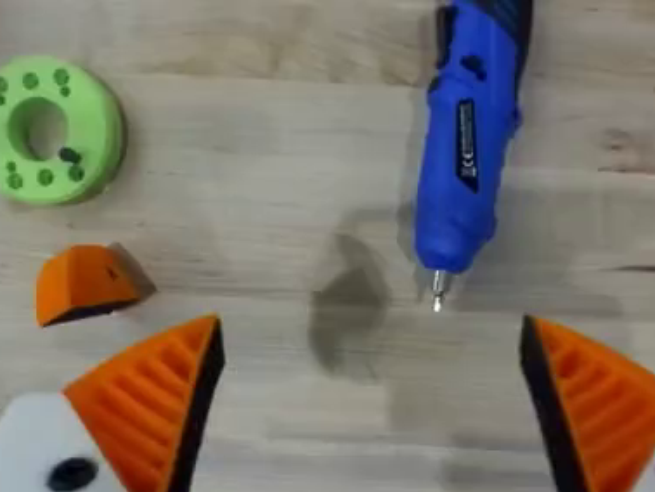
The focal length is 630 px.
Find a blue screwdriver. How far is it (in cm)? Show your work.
Position in the image: (484, 26)
Opposite edges: (425, 149), (504, 158)
Span in the image = √((504 − 425)² + (158 − 149)²) = 80 px
True span ≈ 4.6 cm
Distance from the camera = focal length × true span ÷ span in the image = 630 × 4.6 ÷ 80 = 36.2 cm
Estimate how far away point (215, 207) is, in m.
0.405
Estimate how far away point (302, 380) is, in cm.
41.3
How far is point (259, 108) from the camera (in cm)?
39.9
